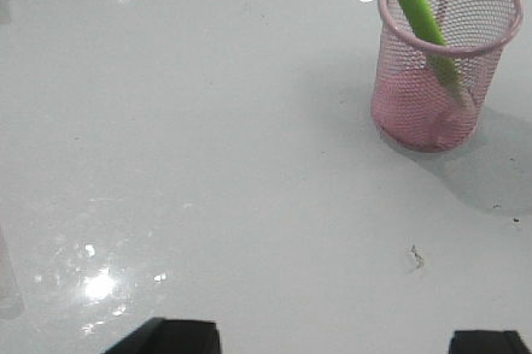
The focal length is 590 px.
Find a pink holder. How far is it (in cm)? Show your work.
Location: (475, 6)
Opposite edges: (379, 55), (497, 62)
Apparent size = √((497 − 379)² + (62 − 55)²) = 118 px
True size ≈ 7.6 cm
Depth = focal length × true size ÷ apparent size = 590 × 7.6 ÷ 118 = 38.0 cm
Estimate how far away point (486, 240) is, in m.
0.40
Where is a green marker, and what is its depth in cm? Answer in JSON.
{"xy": [414, 4], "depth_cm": 37.3}
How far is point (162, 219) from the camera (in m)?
0.40
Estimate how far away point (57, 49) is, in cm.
47.9
